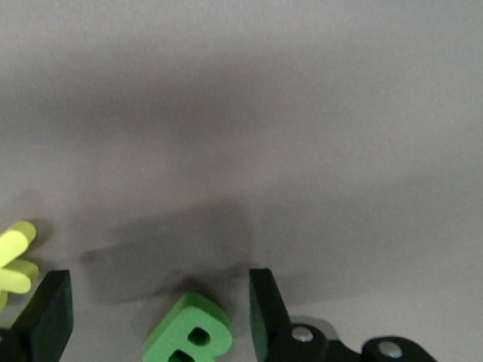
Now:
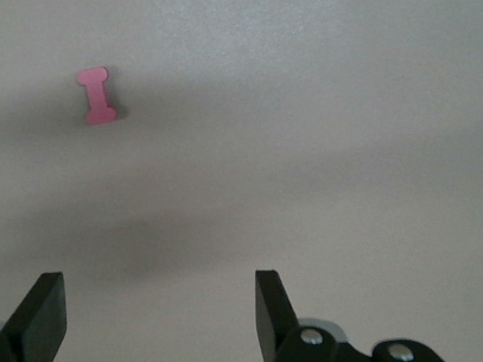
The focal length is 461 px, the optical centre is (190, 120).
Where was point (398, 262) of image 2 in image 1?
out of view
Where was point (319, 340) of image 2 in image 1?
on the gripper
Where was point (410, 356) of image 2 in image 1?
on the gripper
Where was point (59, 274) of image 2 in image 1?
on the gripper
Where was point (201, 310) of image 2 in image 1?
out of view
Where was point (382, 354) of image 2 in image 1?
on the gripper
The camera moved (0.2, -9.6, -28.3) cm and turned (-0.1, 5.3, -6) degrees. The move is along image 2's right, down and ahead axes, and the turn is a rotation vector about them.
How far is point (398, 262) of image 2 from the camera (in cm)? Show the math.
In image 1: out of view, so can't triangulate
Depth ≈ 34.3 cm
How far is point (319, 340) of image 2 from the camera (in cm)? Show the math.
In image 1: it moves with the camera, so can't triangulate
Depth ≈ 11.0 cm
